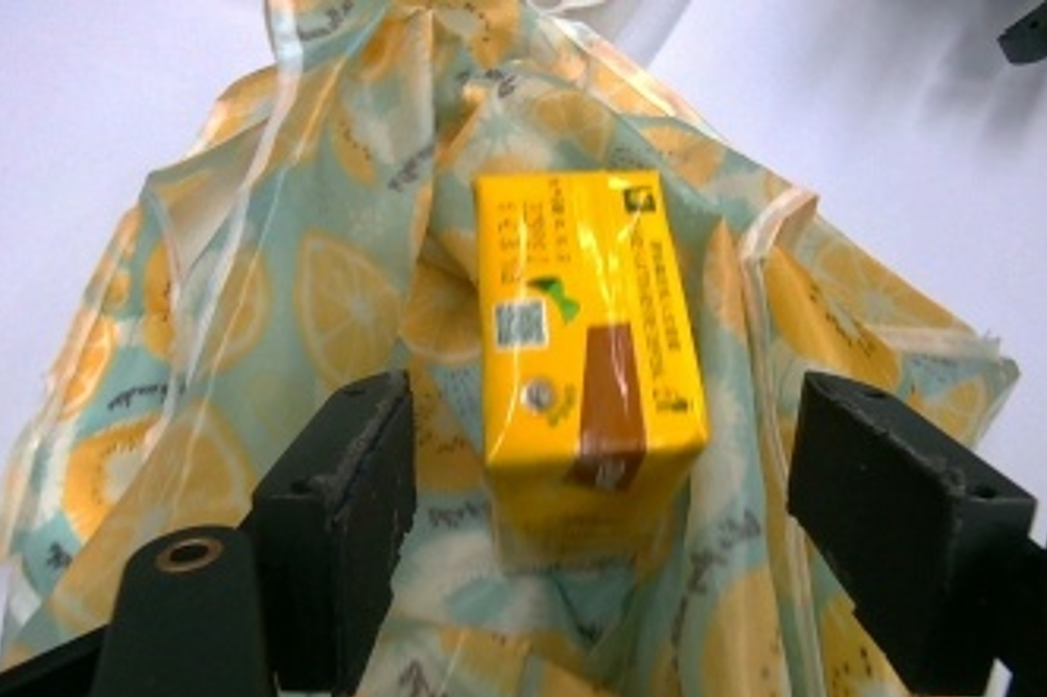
[INFO] the fruit-patterned bag at pixel (272, 316) distance from viewpoint: 0.158 m
[INFO] grip width for the yellow carton at pixel (591, 326): 0.043 m
[INFO] longest extent of the yellow carton at pixel (591, 326): 0.081 m
